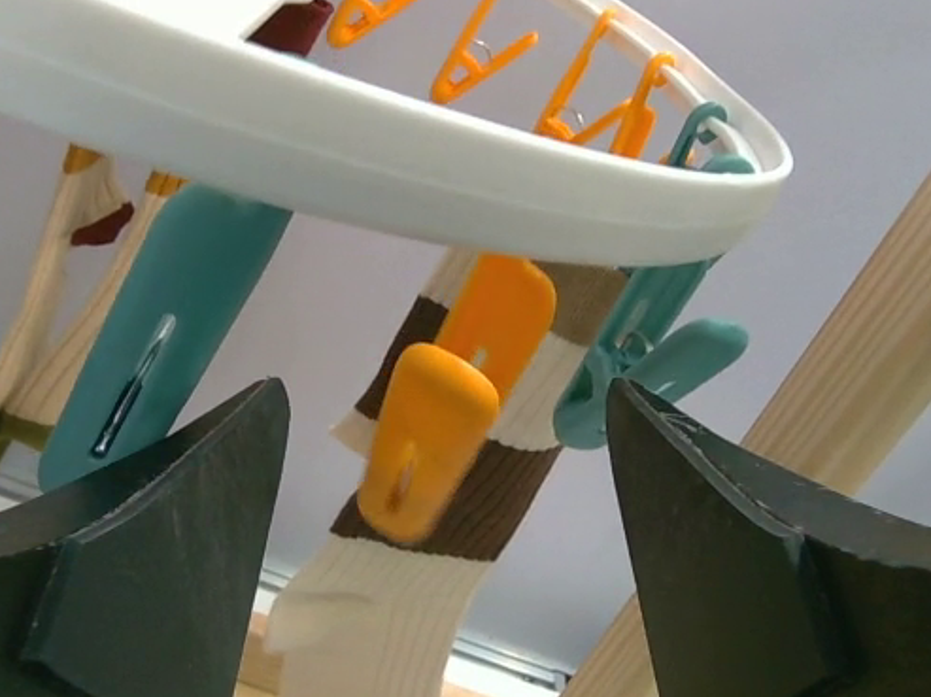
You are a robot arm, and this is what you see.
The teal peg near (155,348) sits 5.8 cm from the gripper's fingertips.
